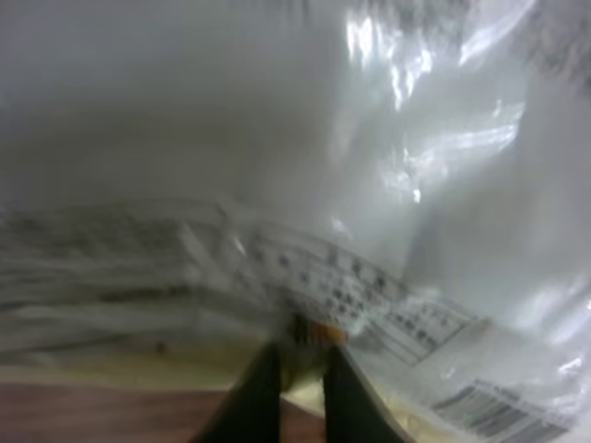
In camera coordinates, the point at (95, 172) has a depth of 9.5 cm.
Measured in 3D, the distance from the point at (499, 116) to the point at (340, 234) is 5.5 cm.
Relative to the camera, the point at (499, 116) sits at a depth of 10.8 cm.
